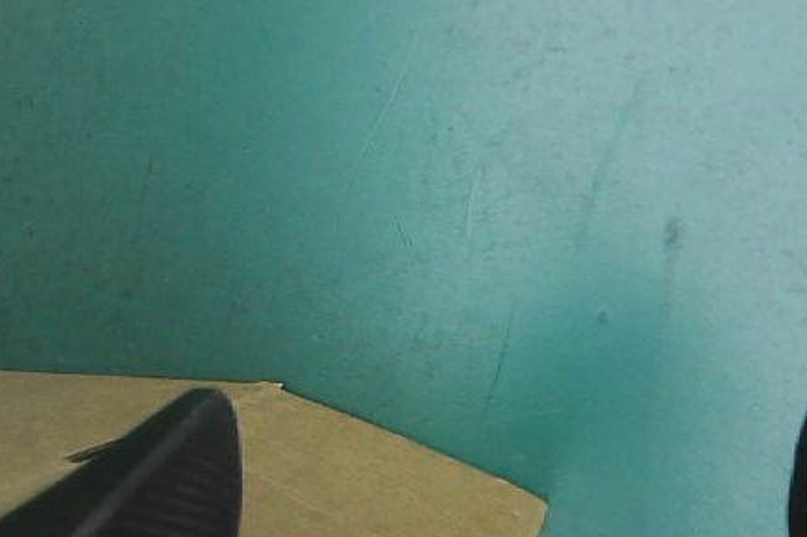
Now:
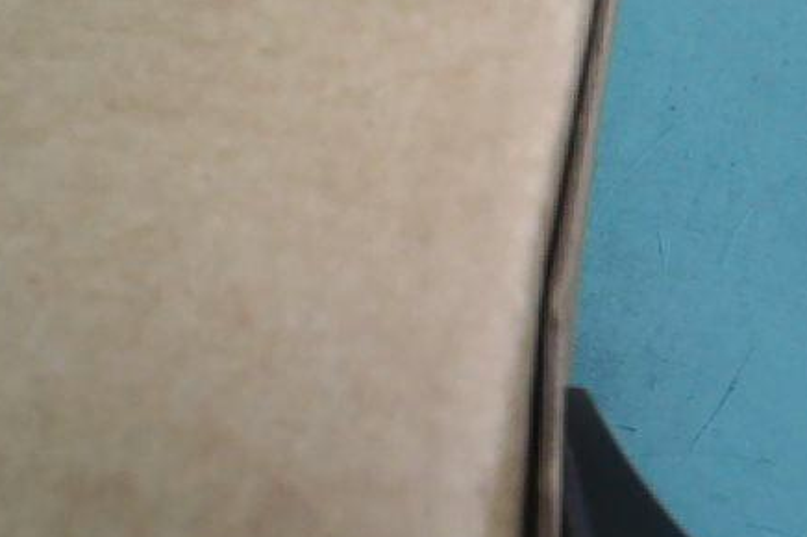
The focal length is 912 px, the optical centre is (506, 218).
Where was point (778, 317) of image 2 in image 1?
[530, 271]
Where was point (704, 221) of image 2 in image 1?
[438, 197]
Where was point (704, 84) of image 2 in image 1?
[401, 53]
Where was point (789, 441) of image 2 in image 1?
[567, 386]
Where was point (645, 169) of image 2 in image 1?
[368, 163]
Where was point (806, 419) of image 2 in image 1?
[577, 360]
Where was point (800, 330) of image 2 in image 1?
[553, 276]
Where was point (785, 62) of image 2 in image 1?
[474, 2]
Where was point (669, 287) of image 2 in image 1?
[422, 275]
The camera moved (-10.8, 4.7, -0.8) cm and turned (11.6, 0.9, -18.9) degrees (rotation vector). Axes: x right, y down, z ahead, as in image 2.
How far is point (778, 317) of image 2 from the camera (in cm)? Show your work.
Match in image 1: (530, 271)
Lens distortion: small
With the camera's turn undone = (530, 271) rotated by (-11.6, -0.9, 18.9) degrees = (466, 460)
Parallax in x = 466 - 778 = -312 px
Pixels from centre = 466 - 506 = -40 px
Depth = (focal length × move right - pixels from centre × move ahead) / parallax = (912 × (-10.8) - (-40) × (-0.8)) / (-312) = (-9849.6 - 32) / (-312) = -9881.6 / (-312) = 31.7 cm
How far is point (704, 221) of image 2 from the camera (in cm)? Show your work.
Match in image 1: (438, 197)
Lens distortion: small
With the camera's turn undone = (438, 197) rotated by (-11.6, -0.9, 18.9) degrees = (403, 356)
Parallax in x = 403 - 704 = -301 px
Pixels from centre = 403 - 506 = -103 px
Depth = (focal length × move right - pixels from centre × move ahead) / parallax = (912 × (-10.8) - (-103) × (-0.8)) / (-301) = (-9849.6 - 82.4) / (-301) = -9932 / (-301) = 33.0 cm
